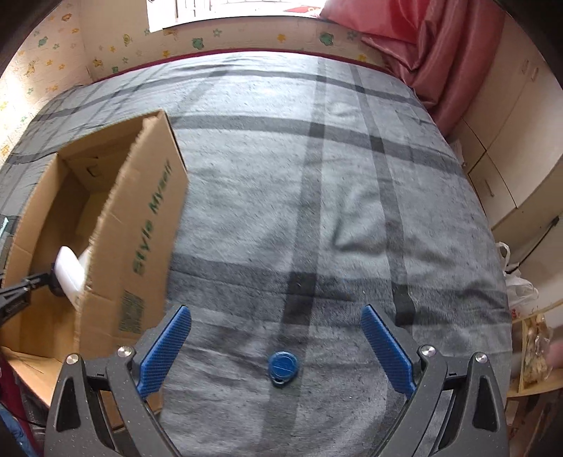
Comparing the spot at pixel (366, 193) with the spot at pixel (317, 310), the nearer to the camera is the spot at pixel (317, 310).
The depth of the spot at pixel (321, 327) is 19.5 centimetres.
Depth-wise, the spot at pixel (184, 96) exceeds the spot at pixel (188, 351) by 24.2 centimetres.
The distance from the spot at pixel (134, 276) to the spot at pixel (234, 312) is 9.9 centimetres.
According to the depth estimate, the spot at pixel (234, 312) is 20.1 centimetres from the camera.
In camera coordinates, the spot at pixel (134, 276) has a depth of 14.8 centimetres.
